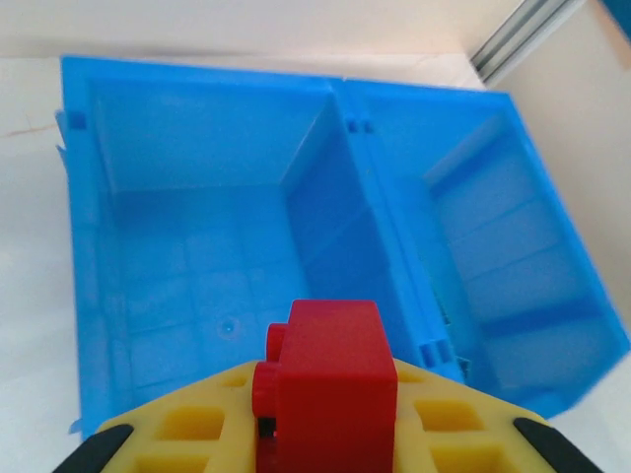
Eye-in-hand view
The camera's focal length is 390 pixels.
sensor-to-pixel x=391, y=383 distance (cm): 6.1
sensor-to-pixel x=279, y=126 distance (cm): 25.3
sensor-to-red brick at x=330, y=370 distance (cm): 6.2
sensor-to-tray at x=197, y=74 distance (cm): 20.4
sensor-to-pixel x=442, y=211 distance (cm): 36.9
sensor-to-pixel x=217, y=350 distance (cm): 25.8
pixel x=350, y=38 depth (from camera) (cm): 40.7
